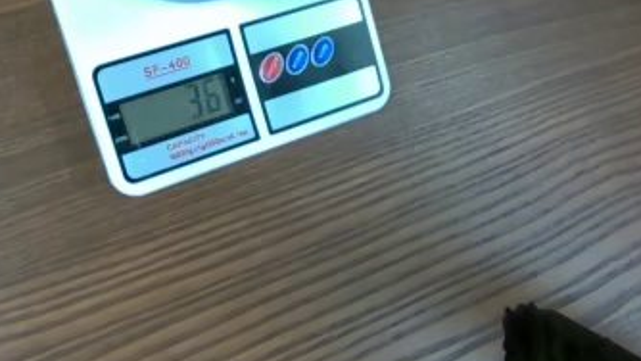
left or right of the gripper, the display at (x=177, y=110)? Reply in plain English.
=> Measured against the claw, the display at (x=177, y=110) lies left.
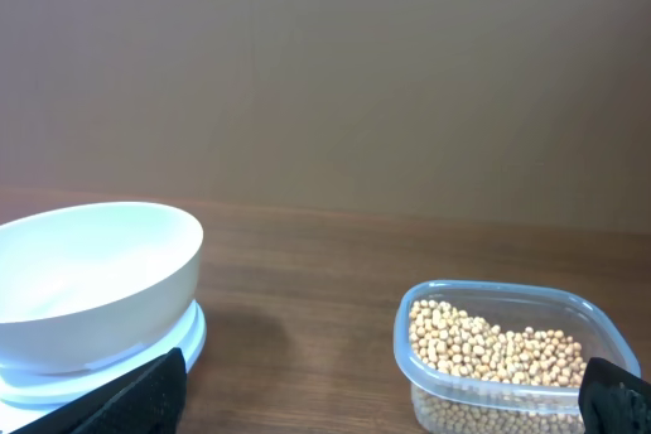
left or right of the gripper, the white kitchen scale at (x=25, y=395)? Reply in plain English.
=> Measured against the claw, the white kitchen scale at (x=25, y=395) lies left.
